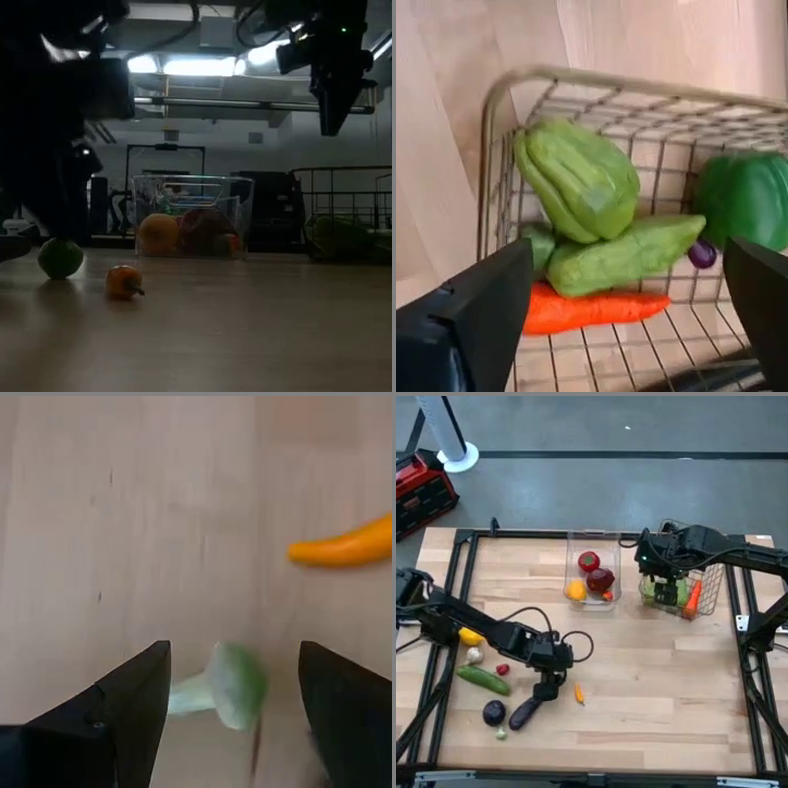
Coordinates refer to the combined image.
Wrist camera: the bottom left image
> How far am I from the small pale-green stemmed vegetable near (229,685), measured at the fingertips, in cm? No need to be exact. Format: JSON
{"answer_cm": 1}
